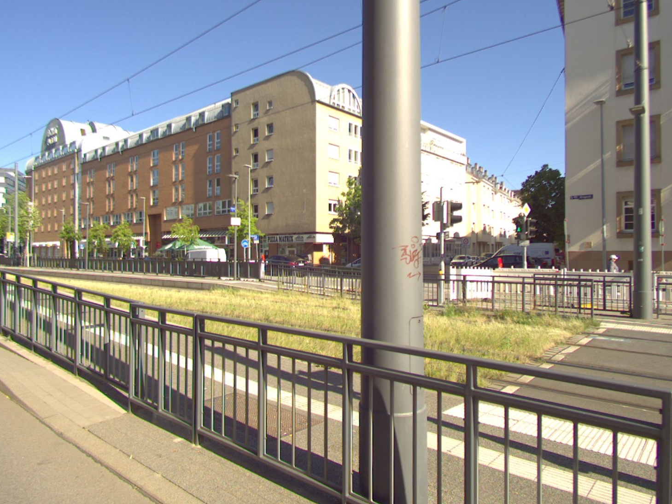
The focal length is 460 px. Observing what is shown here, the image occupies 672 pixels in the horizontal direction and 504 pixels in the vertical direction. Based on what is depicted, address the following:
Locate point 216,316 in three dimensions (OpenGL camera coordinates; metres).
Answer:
(-2.88, -1.49, -10.92)

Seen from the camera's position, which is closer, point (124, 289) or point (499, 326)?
point (499, 326)

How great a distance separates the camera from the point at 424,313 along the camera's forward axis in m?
12.1

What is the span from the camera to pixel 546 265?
35729 millimetres

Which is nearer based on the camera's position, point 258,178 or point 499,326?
point 499,326

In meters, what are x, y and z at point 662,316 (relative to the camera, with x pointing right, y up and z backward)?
(7.51, -1.44, -11.02)

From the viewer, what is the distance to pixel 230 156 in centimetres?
5207

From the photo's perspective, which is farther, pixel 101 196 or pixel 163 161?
pixel 101 196

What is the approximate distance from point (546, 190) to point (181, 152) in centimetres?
4558

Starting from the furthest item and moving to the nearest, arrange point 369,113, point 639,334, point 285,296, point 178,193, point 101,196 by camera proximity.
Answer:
point 101,196 > point 178,193 > point 285,296 > point 639,334 > point 369,113

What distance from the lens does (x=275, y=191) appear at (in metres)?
47.4

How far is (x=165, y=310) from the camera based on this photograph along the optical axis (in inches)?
467

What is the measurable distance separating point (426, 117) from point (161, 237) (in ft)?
224

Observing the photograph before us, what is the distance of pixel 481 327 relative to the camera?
30.5ft

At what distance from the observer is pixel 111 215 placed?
72648 millimetres

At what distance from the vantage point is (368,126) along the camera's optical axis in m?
2.54

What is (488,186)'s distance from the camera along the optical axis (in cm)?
7981

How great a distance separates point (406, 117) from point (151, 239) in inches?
2725

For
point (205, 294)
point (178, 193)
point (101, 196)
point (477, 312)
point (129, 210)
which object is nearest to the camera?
point (477, 312)

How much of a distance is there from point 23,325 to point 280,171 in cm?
4130

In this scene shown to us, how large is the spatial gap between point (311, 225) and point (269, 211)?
6.30 m

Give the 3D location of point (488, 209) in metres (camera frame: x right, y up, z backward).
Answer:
(26.17, 7.14, -80.36)

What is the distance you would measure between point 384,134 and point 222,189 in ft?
177
